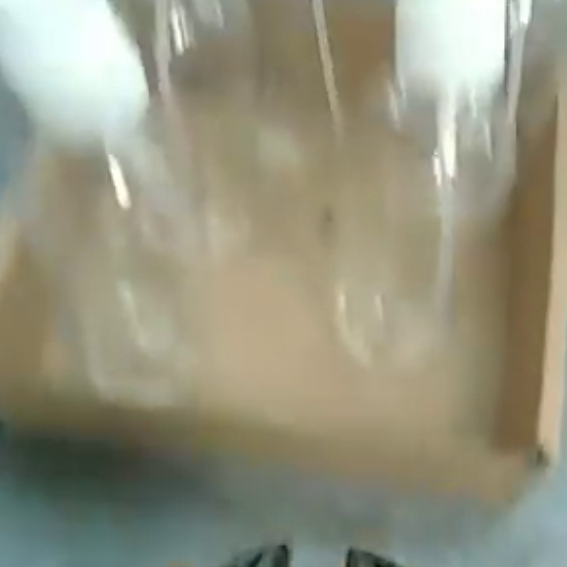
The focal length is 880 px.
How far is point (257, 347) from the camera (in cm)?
27.2
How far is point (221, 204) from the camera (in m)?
0.295
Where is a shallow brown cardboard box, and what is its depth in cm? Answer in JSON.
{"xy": [466, 425], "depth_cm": 26.8}
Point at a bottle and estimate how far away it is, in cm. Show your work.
Position in the image: (427, 184)
Opposite edges: (351, 139), (510, 162)
Size in the image = sqrt((510 - 351)**2 + (162 - 139)**2) = 161 px
Physical size ~ 5.7 cm
Depth = focal length * physical size / size in the image = 880 * 5.7 / 161 = 31.2 cm
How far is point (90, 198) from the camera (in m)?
0.286
